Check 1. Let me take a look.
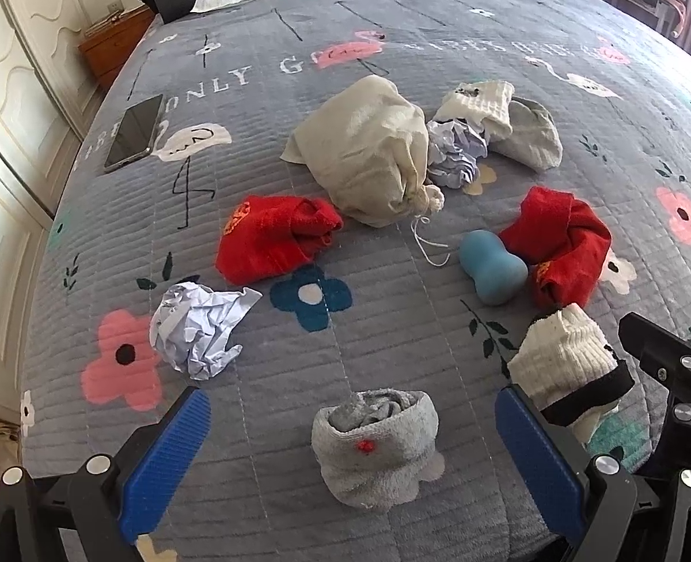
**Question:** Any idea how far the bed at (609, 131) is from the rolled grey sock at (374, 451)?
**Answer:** approx 0.470 m

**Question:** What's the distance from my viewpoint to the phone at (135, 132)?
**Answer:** Its depth is about 0.407 m.

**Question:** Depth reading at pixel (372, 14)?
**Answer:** 0.569 m, roughly.

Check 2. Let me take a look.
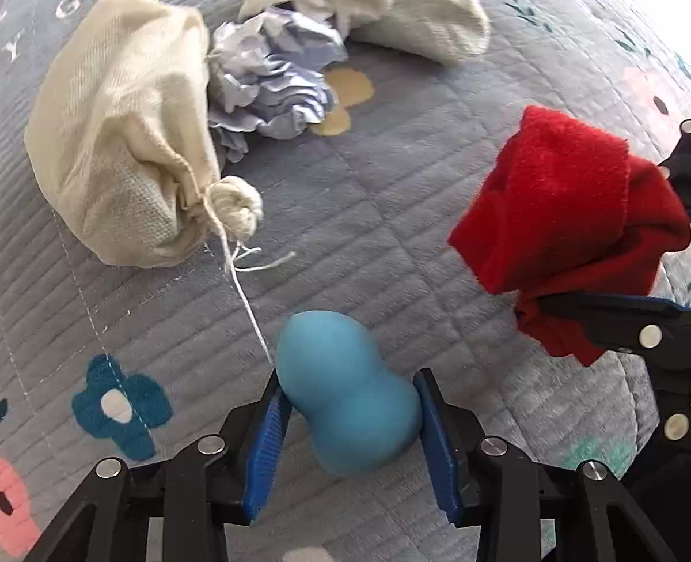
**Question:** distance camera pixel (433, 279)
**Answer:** It's roughly 0.150 m from the lens.

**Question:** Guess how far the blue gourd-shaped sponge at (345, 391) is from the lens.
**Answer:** Roughly 0.099 m.

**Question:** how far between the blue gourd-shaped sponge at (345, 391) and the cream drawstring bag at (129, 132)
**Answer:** That's roughly 0.103 m.

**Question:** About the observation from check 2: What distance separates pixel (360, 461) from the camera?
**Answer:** Roughly 0.094 m.

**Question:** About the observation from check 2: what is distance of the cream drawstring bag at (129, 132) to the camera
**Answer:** Estimated at 0.088 m.

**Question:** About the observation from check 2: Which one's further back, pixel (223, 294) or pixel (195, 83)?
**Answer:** Pixel (223, 294) is the farther one.

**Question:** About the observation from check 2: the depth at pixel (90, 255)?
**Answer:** 0.144 m.

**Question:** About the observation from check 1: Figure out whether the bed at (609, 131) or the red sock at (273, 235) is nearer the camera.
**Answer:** The red sock is closest.

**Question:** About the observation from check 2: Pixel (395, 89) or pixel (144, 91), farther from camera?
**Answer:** Pixel (395, 89), it's more distant.

